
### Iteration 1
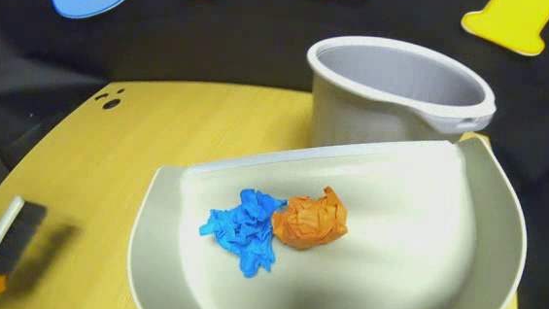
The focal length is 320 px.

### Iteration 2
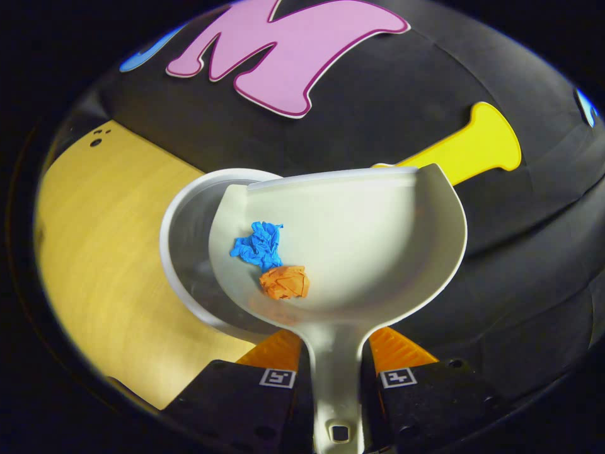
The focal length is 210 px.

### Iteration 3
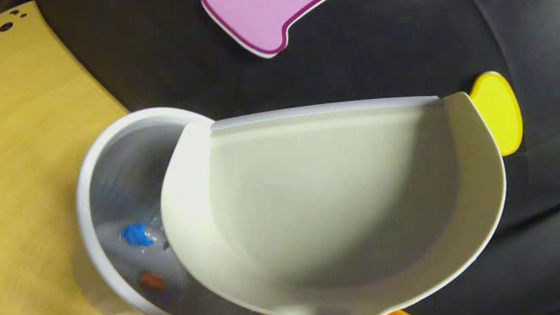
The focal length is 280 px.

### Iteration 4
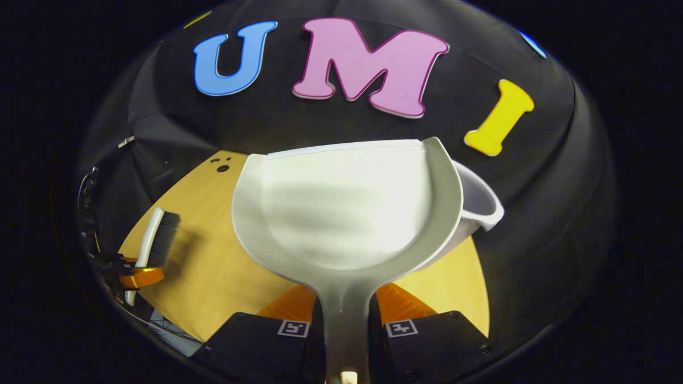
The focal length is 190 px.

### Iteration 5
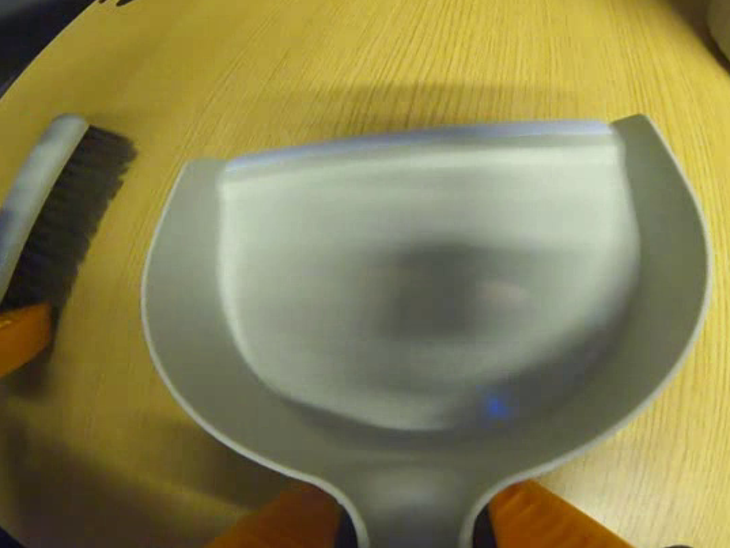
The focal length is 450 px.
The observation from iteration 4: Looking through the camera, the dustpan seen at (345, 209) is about 16.1 cm away.
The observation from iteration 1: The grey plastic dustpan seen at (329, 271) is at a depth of 14.1 cm.
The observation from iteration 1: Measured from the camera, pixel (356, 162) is 17.2 cm away.
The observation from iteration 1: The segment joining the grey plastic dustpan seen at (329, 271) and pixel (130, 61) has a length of 74.7 cm.
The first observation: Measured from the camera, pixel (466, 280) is 11.1 cm away.
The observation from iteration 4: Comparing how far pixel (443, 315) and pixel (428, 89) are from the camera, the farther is pixel (428, 89).
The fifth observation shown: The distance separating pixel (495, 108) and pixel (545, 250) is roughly 6.8 cm.
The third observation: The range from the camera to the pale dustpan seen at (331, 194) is 15.5 cm.
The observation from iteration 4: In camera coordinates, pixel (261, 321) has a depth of 5.9 cm.
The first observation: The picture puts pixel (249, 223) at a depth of 16.9 cm.
